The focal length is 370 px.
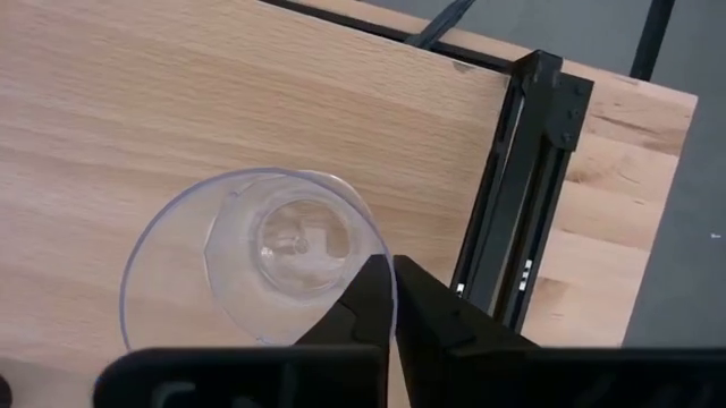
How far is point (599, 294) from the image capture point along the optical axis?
34.7cm

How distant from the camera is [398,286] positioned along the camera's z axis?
0.296ft

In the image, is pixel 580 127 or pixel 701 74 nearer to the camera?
pixel 580 127

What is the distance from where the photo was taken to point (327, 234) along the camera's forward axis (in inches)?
7.06

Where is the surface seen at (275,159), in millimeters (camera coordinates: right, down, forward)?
(-42, -23, 178)

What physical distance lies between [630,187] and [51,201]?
0.431 meters

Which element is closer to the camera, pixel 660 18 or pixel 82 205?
pixel 82 205

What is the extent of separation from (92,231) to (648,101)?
43.5 cm

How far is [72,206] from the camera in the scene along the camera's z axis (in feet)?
0.572

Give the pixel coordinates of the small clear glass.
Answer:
[260,269]

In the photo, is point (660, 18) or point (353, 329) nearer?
point (353, 329)

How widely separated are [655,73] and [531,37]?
46.0 cm

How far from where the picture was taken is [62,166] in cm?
17.3

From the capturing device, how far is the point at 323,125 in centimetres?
17.7

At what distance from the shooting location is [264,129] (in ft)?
0.579

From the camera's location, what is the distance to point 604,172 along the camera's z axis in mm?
336

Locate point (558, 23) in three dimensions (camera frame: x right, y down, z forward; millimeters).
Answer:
(611, -569, 1128)

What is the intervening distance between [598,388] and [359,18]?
0.319 metres
